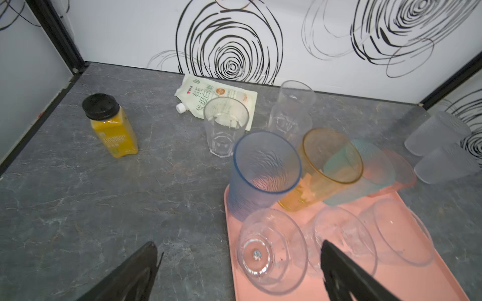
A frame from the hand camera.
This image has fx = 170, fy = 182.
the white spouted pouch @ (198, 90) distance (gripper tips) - 16.2 inches
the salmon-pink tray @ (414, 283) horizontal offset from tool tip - right: 11.8 inches
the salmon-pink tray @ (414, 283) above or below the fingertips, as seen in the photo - below
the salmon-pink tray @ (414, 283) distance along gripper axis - 3.9 inches
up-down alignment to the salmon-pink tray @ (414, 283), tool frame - down: 8.9 inches
